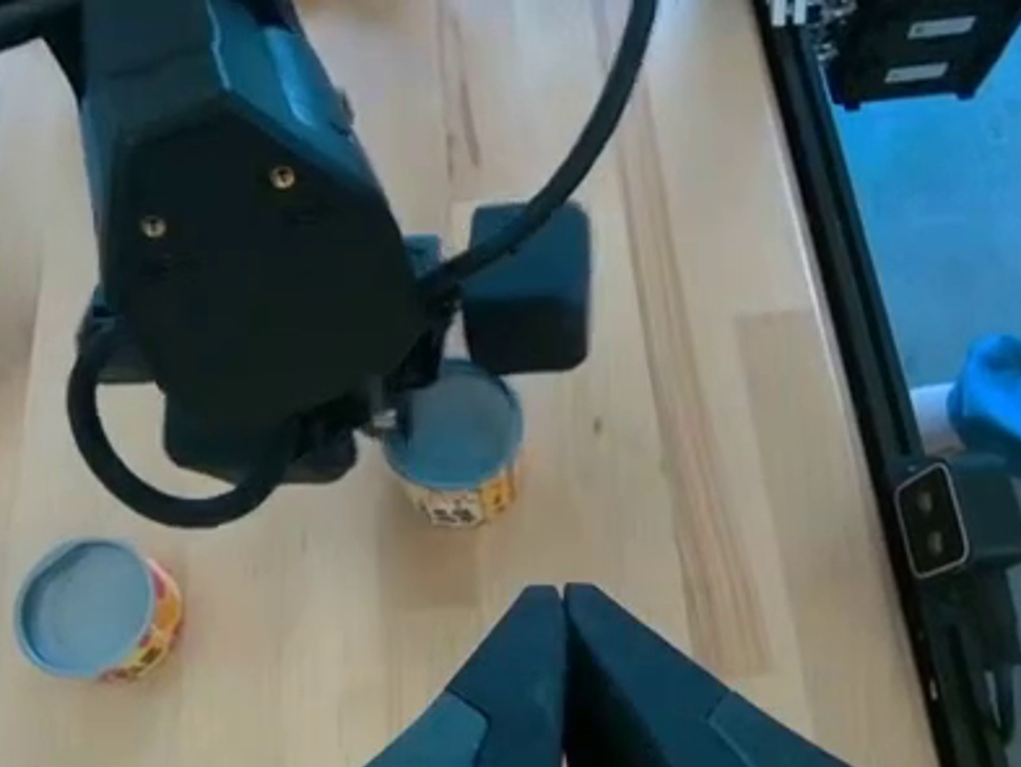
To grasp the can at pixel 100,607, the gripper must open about 3 inches.
